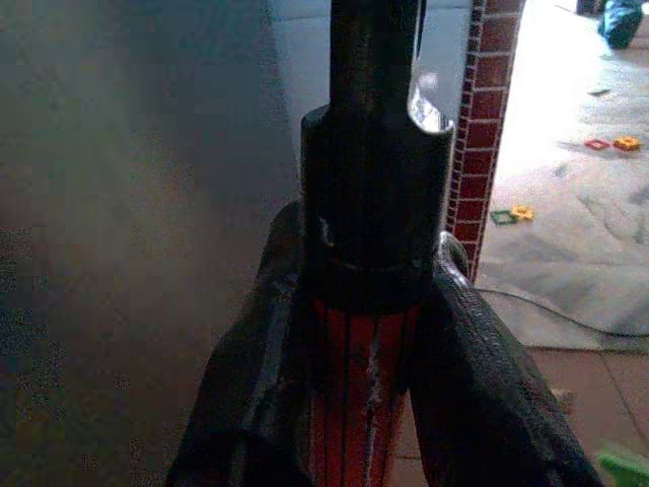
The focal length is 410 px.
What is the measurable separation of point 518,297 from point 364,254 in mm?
1133

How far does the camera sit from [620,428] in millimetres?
807

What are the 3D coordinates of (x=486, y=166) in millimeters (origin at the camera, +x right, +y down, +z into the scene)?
(260, -125, 679)

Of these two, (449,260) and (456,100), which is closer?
(449,260)

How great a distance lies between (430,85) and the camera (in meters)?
0.609

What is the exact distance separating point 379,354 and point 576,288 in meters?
1.201

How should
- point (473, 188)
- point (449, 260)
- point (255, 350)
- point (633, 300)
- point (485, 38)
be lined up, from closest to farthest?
point (255, 350)
point (449, 260)
point (485, 38)
point (473, 188)
point (633, 300)

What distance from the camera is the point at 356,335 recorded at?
2.82 inches

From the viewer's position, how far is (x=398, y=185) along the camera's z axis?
0.060m

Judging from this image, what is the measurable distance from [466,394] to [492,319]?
0.58 inches

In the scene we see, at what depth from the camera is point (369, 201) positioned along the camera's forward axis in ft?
0.200

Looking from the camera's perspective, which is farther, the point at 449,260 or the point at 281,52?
the point at 281,52

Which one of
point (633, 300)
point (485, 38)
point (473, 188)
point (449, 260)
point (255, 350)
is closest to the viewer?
point (255, 350)

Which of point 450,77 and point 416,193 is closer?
point 416,193

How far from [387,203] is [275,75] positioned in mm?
585

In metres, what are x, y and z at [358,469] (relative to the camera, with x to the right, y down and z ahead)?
(0.007, 0.051, 0.094)

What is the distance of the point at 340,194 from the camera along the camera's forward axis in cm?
6.2

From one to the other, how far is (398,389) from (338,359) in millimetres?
15

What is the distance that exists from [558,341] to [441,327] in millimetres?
1055

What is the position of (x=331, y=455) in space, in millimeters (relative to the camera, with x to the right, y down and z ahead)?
(1, 47, 92)

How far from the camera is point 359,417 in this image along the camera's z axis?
0.271 feet

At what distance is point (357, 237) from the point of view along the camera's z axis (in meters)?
0.063

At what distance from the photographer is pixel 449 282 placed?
0.240ft
